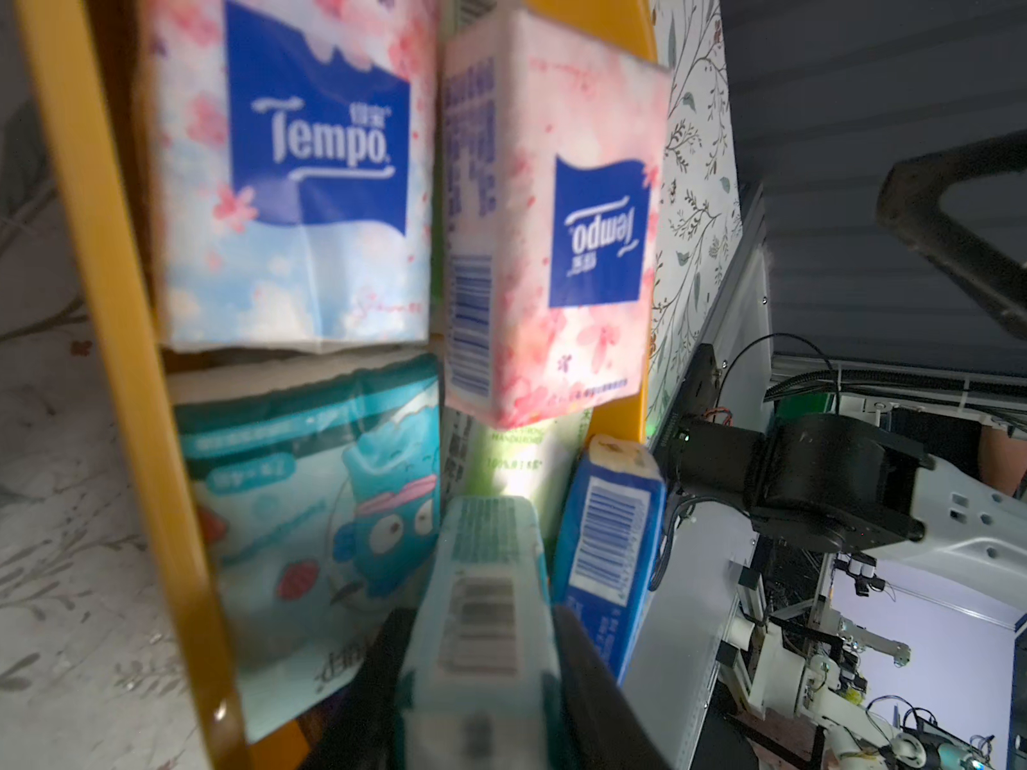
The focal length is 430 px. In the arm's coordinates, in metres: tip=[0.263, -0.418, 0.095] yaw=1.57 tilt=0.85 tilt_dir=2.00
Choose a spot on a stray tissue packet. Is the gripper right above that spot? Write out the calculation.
Stray tissue packet: at (290, 89)
Spot straight below the gripper: (421, 592)
Offset right in the picture ≈ -0.029 m
Offset up in the picture ≈ 0.098 m
Picture right, in the arm's axes = (cos(yaw), sin(yaw)) = (cos(1.57), sin(1.57)) = (0.001, 1.000)
Picture up, in the arm's axes = (-sin(yaw), cos(yaw)) = (-1.000, 0.001)
Move = offset right * picture right + offset up * picture up = -0.029 * (0.001, 1.000) + 0.098 * (-1.000, 0.001) = (-0.098, -0.029) m
Goal = tip + move = (0.263, -0.418) + (-0.098, -0.029) = (0.165, -0.447) m
Distance to move = sqrt((-0.098)^2 + (-0.029)^2) = 0.102 m
Lined up (within 0.02 m)? 0.102 >= 0.02, so no
